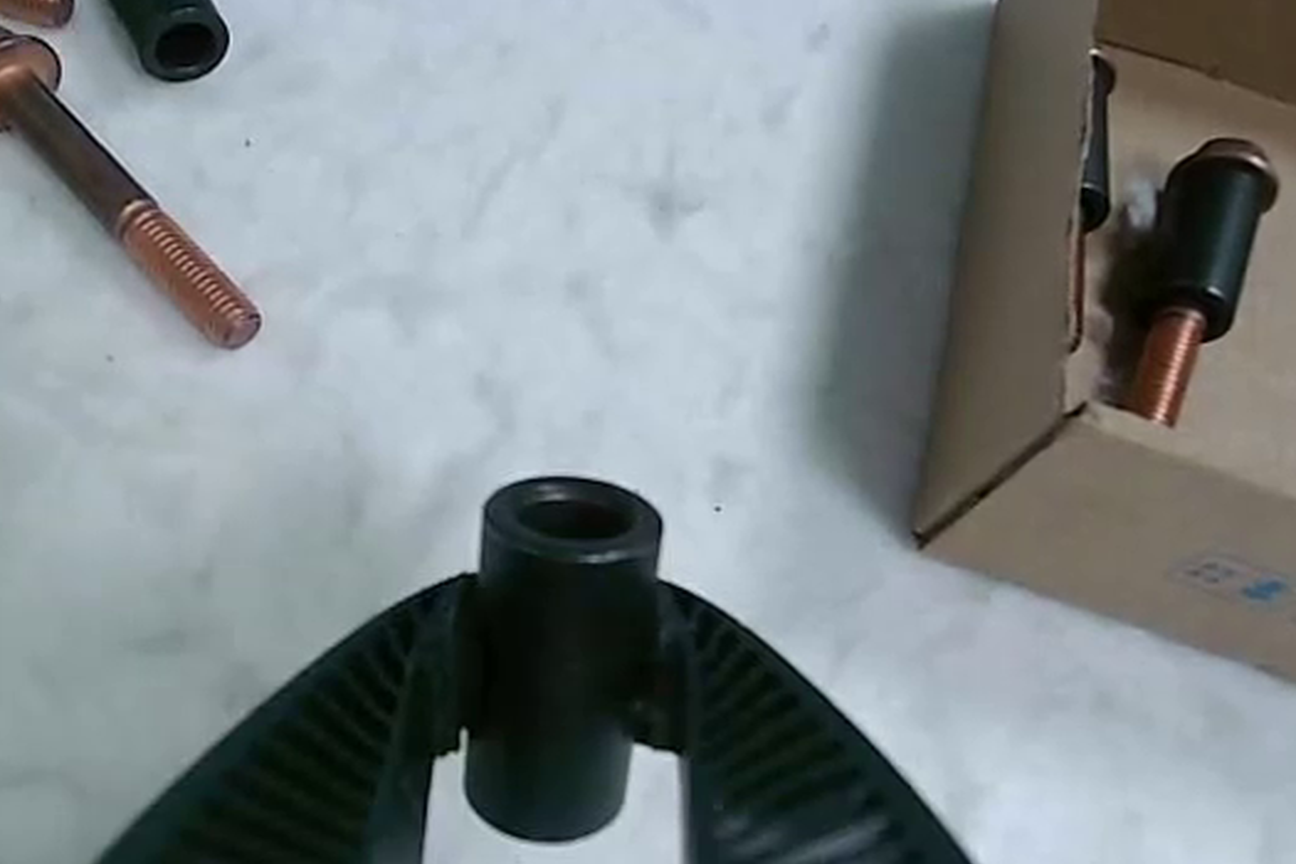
The physical width of the sleeve at pixel 569,697 comes out to 24 millimeters.
The sleeve at pixel 569,697 appears at a camera distance of 122 millimeters.
The true length of the sleeve at pixel 569,697, not its pixel size, is 41 millimeters.
